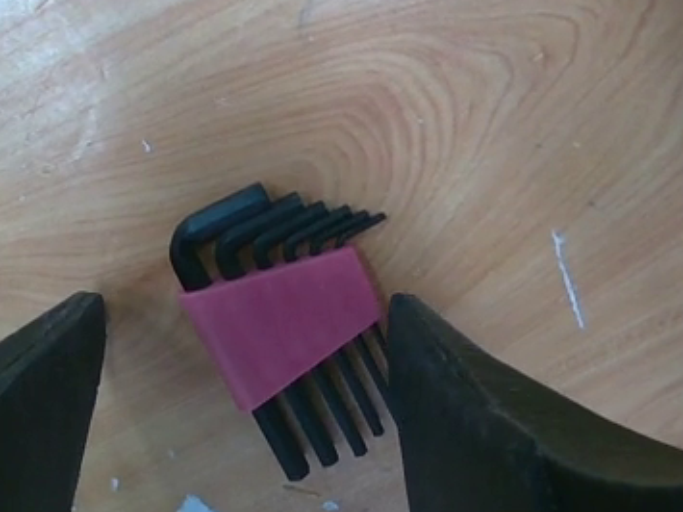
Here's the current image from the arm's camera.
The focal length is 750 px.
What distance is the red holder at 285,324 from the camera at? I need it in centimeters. 14.8 centimetres
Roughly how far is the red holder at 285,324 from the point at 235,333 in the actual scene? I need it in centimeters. 1.0 centimetres
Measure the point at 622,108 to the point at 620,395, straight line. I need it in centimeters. 6.1 centimetres
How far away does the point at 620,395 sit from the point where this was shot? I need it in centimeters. 16.6 centimetres
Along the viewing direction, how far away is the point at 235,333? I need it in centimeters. 14.7 centimetres
